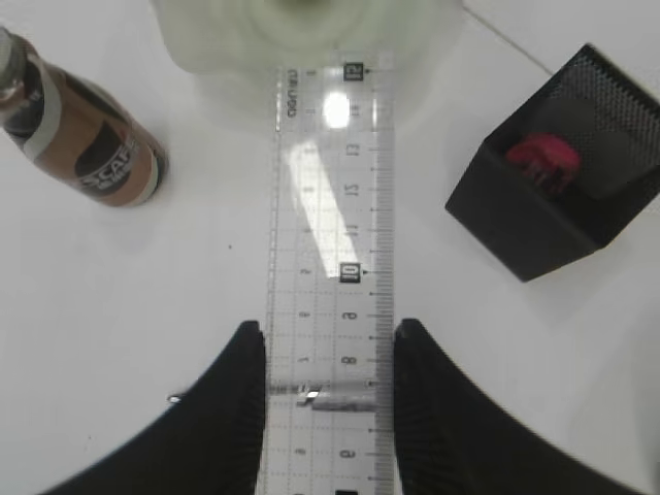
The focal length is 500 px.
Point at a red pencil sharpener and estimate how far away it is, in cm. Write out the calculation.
Location: (540, 163)
Endpoints: (522, 139), (571, 180)
Size in the image = √((571 - 522)² + (180 - 139)²) = 64 px
Physical size ≈ 3.9 cm
Distance from the camera = focal length · physical size / size in the image = 500 · 3.9 / 64 = 30.5 cm
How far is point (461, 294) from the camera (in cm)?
33.0
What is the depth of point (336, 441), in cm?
10.8
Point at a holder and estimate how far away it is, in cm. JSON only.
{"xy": [516, 232], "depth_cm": 27.8}
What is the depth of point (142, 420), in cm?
32.4
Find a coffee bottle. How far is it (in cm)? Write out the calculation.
Location: (88, 143)
Endpoints: (39, 168), (94, 84)
Size in the image = √((94 - 39)² + (168 - 84)²) = 100 px
Physical size ≈ 5.6 cm
Distance from the camera = focal length · physical size / size in the image = 500 · 5.6 / 100 = 28.0 cm
